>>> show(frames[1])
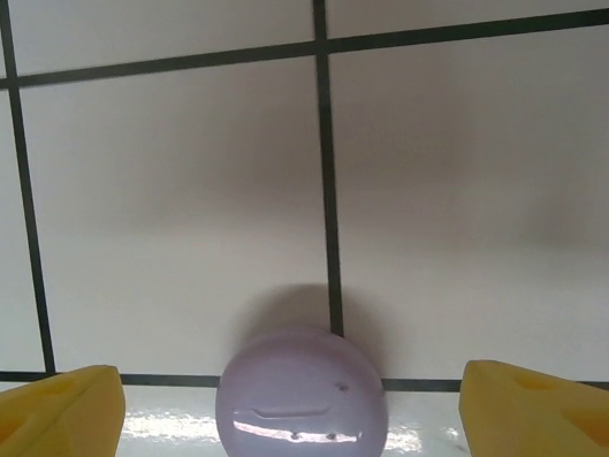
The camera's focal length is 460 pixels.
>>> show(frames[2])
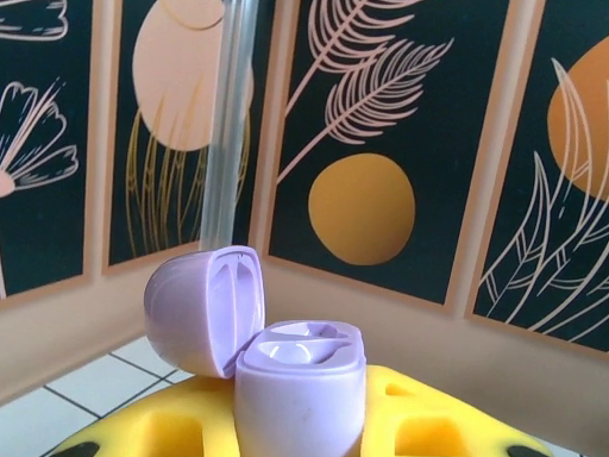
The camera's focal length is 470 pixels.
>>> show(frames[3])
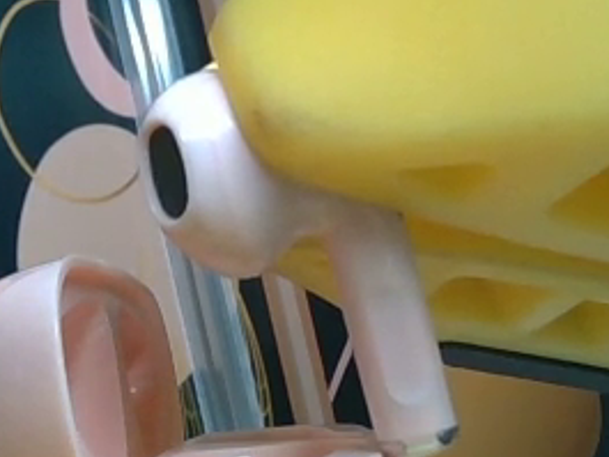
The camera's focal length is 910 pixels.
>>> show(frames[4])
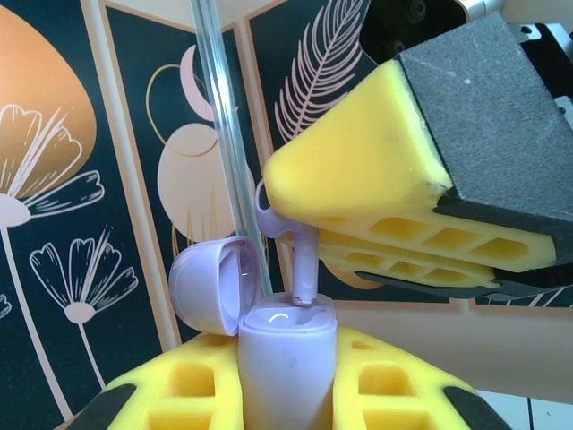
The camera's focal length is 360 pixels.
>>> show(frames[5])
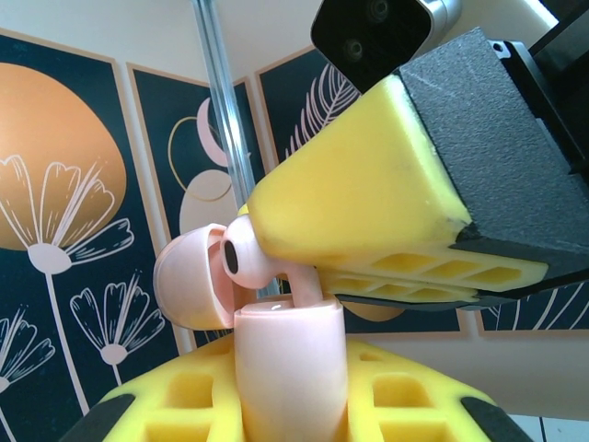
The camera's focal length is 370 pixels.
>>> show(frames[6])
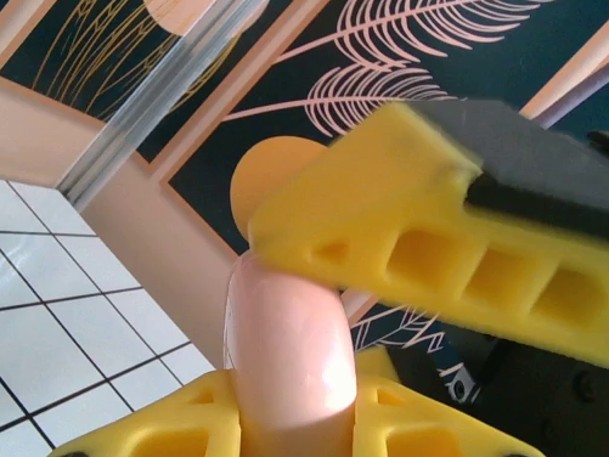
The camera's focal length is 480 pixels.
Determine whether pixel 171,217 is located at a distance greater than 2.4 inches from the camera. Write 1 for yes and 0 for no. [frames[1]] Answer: 1
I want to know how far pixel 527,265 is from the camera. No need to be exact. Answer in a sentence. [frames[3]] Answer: The camera is 3 inches from pixel 527,265.
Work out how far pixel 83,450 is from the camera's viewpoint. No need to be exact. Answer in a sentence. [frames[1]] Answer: It's 3 inches away.
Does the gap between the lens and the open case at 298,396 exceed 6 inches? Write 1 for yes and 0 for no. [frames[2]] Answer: 0
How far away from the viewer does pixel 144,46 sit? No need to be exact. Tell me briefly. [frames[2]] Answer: Maybe 25 inches.
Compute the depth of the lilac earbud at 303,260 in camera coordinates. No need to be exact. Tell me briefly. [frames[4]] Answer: Looks like 3 inches.
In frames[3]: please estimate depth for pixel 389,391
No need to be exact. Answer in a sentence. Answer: I'd estimate 3 inches.
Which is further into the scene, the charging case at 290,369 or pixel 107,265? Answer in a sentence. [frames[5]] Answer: Pixel 107,265 is deeper.
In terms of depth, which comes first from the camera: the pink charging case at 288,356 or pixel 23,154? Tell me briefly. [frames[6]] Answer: Looks like the pink charging case at 288,356.
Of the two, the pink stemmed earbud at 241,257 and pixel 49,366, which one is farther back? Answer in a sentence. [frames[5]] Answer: It's pixel 49,366.
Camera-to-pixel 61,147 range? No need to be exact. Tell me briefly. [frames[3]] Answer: 30 inches.
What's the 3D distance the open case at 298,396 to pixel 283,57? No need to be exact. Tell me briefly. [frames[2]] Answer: Around 30 inches.
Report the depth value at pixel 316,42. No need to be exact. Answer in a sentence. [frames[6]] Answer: The camera is 28 inches from pixel 316,42.
